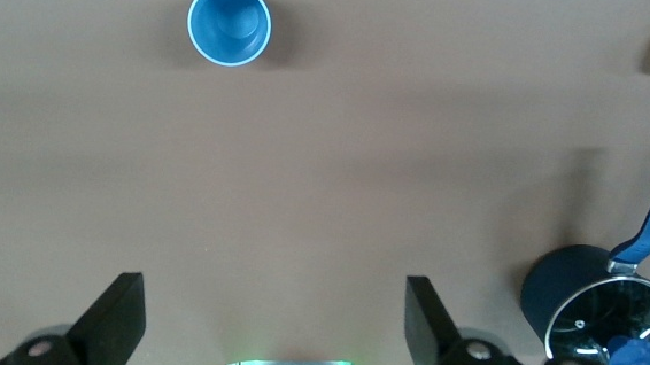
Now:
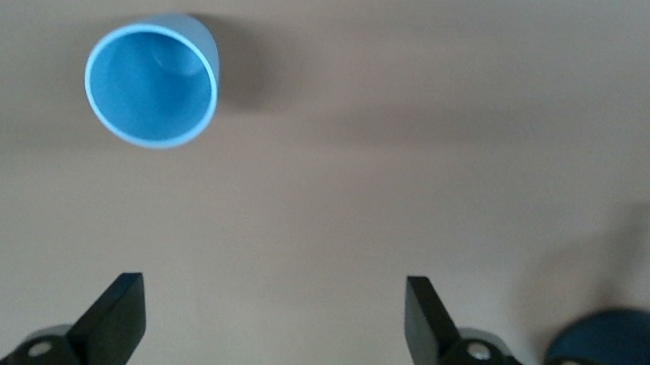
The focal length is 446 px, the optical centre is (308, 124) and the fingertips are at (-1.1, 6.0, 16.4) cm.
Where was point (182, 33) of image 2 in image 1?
out of view
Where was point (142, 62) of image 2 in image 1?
[213, 23]
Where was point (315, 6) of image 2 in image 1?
out of view
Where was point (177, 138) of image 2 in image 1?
[238, 62]
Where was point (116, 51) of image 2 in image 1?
[204, 5]
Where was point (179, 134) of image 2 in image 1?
[239, 61]
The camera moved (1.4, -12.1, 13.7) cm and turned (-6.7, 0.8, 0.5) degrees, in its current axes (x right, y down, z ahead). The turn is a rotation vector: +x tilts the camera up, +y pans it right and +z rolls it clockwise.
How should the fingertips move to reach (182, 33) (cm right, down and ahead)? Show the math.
Same point in image 1: out of view, so can't triangulate
Depth by eye ≈ 26.9 cm
Right of the camera = (x - centre x) × depth / focal length = (182 - 308) × 26.9 / 446 = -7.6 cm
Down from the camera = (y - centre y) × depth / focal length = (33 - 124) × 26.9 / 446 = -5.5 cm
Offset = (right, down, depth) - fingertips = (-7.6, -5.5, 26.9) - (-1.1, 6.0, 16.4) = (-6.5, -11.5, 10.5) cm
Would closing now pinch that exact spot? no
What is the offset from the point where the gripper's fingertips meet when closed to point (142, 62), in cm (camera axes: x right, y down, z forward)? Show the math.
Same point in image 1: (213, 23)
Lens distortion: small
Corrected for the turn = (213, 23) rotated by (6.7, -0.8, -0.5) degrees = (202, -33)
Parallax in y = -33 - 62 = -95 px
Pixels from centre = -33 - 124 = -157 px
Depth = (focal length × move down - pixels from centre × move ahead) / parallax = (446 × (-12.1) - (-157) × 13.7) / (-95) = (-5396.6 - (-2150.9)) / (-95) = -3245.7 / (-95) = 34.2 cm
Right of the camera = (x - centre x) × depth / focal length = (142 - 308) × 34.2 / 446 = -12.7 cm
Down from the camera = (y - centre y) × depth / focal length = (62 - 124) × 34.2 / 446 = -4.8 cm
Offset = (right, down, depth) - fingertips = (-12.7, -4.8, 34.2) - (-1.1, 6.0, 16.4) = (-11.6, -10.8, 17.8) cm
Would closing now pinch that exact spot? no
